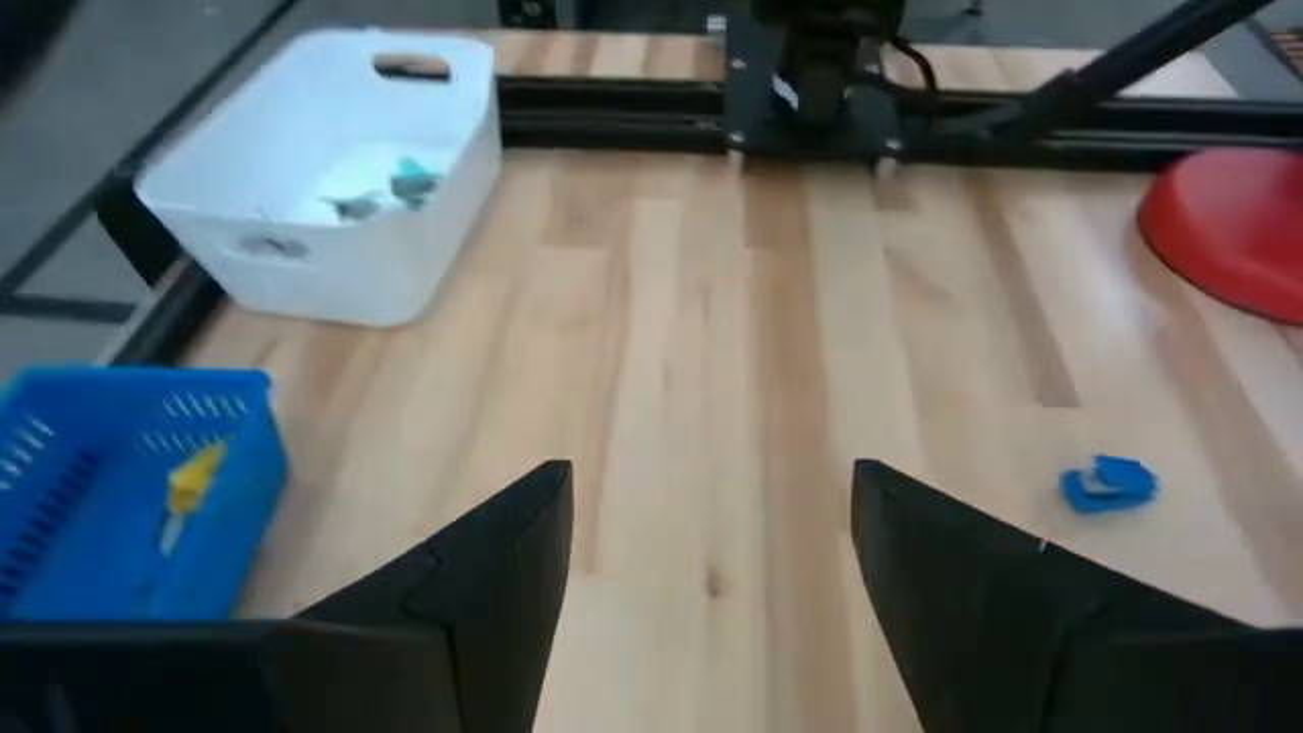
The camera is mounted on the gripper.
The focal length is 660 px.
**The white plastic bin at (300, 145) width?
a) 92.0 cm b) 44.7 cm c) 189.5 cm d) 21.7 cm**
d)

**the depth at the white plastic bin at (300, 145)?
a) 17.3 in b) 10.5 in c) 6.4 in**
a)

